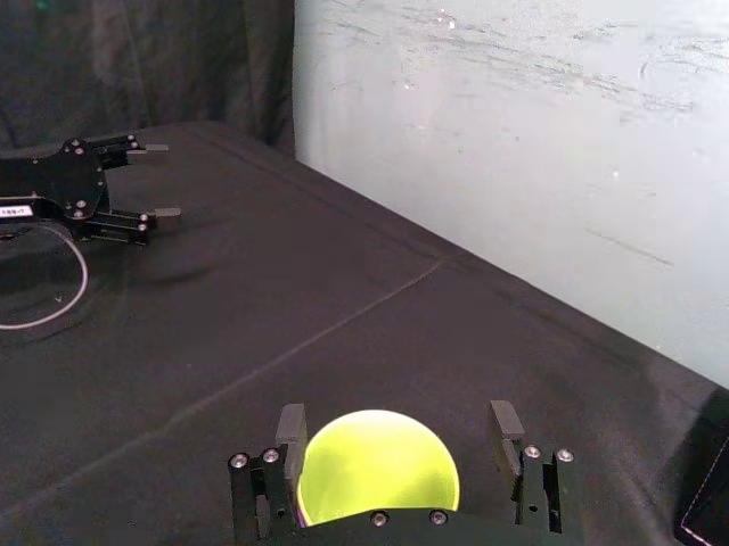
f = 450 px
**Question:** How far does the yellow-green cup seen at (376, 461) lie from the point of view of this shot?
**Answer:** 22.3 cm, roughly.

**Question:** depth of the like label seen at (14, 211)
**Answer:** The like label seen at (14, 211) sits about 31.7 cm away.

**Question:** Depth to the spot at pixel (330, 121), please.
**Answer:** That's 102.0 cm.

